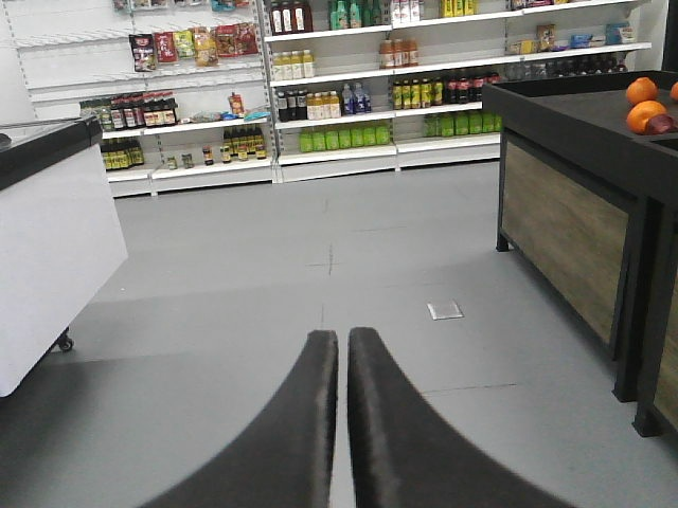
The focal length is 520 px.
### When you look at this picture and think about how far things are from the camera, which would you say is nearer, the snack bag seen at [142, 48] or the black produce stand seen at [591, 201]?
the black produce stand

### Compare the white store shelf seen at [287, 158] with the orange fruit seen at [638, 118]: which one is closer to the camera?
the orange fruit

